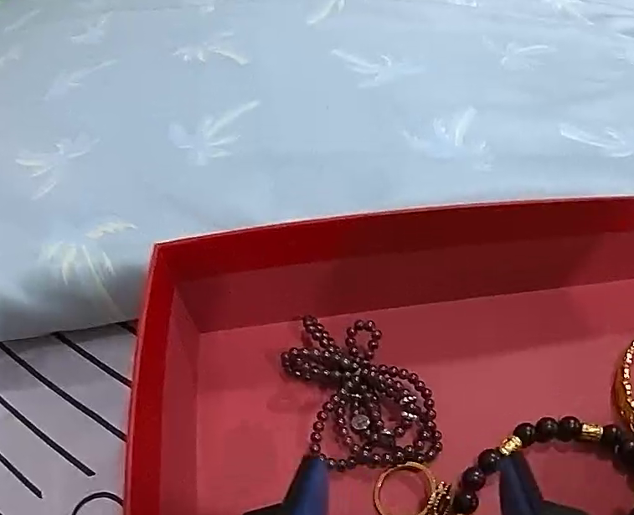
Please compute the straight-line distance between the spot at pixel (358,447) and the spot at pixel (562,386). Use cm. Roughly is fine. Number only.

8

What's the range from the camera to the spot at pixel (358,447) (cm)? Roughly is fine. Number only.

15

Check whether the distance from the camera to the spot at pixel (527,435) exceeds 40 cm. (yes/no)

no

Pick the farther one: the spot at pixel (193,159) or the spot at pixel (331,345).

spot at pixel (193,159)

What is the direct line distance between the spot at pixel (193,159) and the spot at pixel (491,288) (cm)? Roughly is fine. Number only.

13

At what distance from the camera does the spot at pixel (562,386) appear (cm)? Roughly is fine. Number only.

16

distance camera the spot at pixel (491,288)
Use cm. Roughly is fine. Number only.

19

